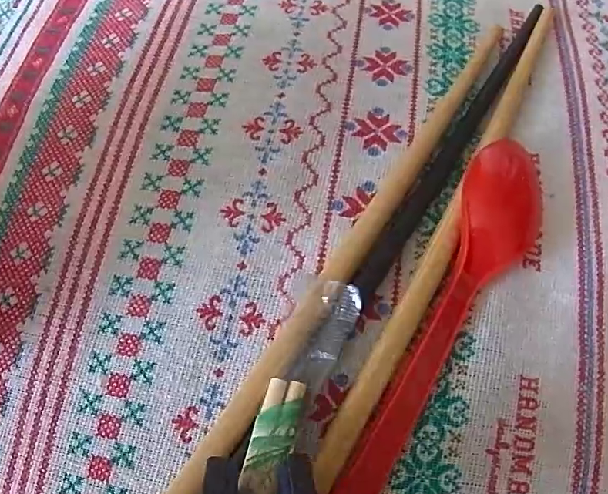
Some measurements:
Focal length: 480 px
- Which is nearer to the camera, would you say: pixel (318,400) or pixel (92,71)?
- Pixel (318,400), by the look of it.
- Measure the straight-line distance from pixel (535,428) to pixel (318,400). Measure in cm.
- My estimate is 5.8 centimeters.
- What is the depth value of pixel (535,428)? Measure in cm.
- Roughly 13.5 centimeters.
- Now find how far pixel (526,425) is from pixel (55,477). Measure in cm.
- I get 12.5 centimeters.
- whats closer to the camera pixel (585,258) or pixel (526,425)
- Pixel (526,425) is closer to the camera.
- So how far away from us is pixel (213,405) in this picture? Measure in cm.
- Looks like 13.9 centimeters.
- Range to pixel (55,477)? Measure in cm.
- The camera is 13.0 centimeters from pixel (55,477).
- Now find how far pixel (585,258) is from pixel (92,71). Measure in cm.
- It's about 17.5 centimeters.
